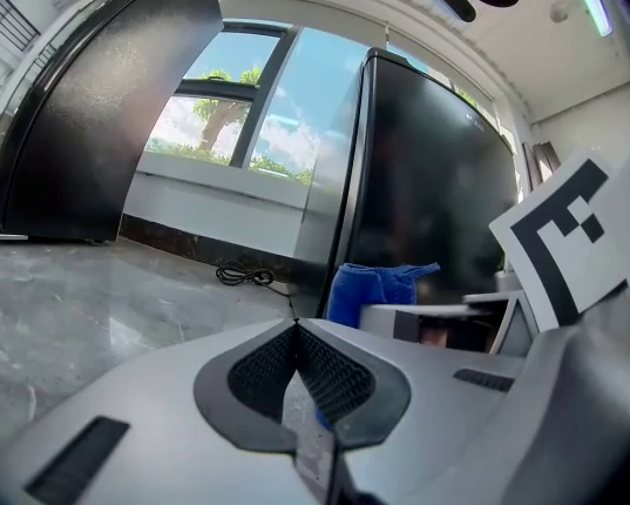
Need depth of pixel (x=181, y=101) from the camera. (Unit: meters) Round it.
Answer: ~0.78 m
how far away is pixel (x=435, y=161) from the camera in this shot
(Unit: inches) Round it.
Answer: ~8 in
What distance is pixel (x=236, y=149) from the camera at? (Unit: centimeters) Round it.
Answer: ~83 cm
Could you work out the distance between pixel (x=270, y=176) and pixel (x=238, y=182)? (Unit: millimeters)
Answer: ~127 mm
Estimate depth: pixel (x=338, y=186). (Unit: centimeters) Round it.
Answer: ~24 cm
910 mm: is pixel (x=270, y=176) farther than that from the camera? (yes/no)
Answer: no
